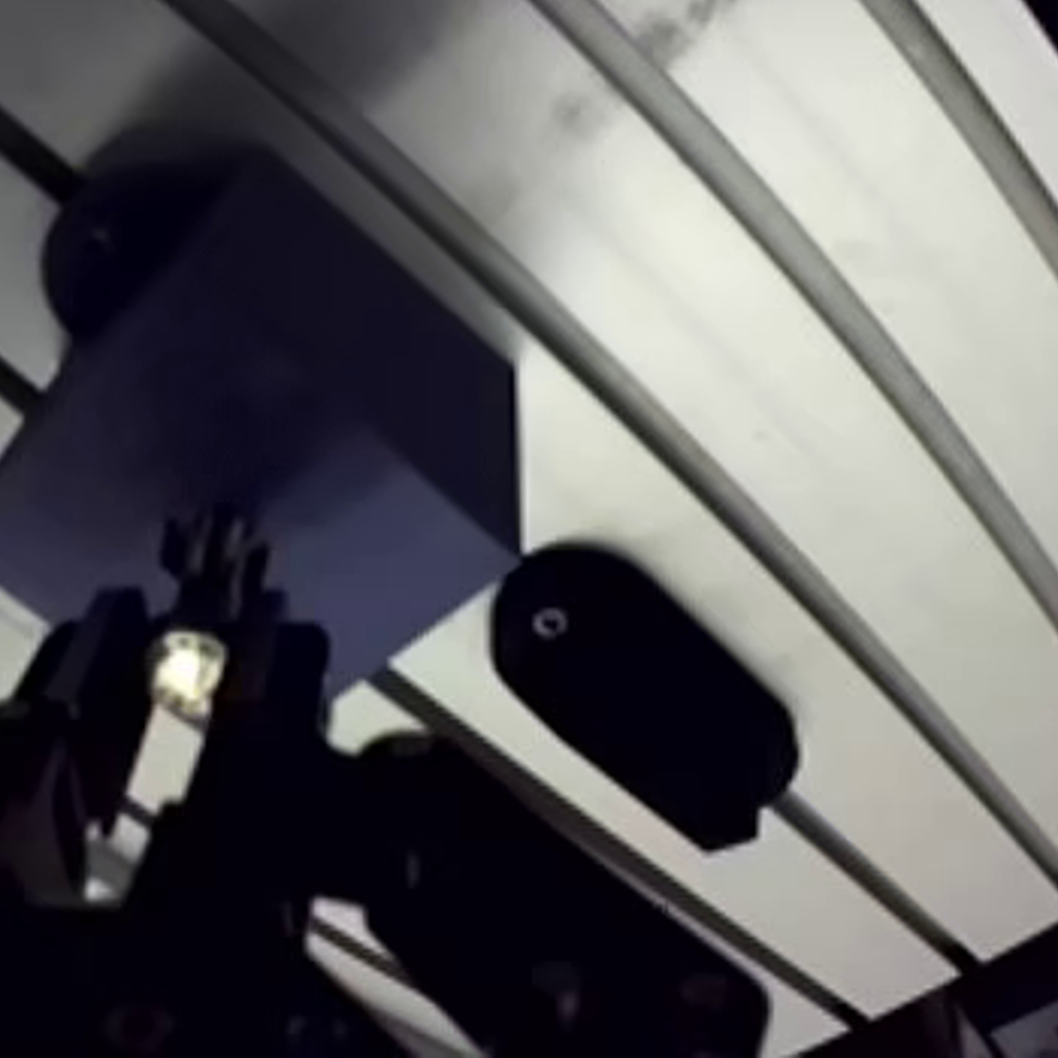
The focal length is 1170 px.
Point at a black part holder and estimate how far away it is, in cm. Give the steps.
Pixel: (642, 693)
Edges: (583, 758), (706, 624)
Apparent size = sqrt((706 - 583)^2 + (758 - 624)^2) = 182 px
Physical size: about 4.6 cm
Distance from the camera = focal length * physical size / apparent size = 1170 * 4.6 / 182 = 29.6 cm
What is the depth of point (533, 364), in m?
0.249
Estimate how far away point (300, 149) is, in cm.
22.6
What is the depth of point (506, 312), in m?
0.244
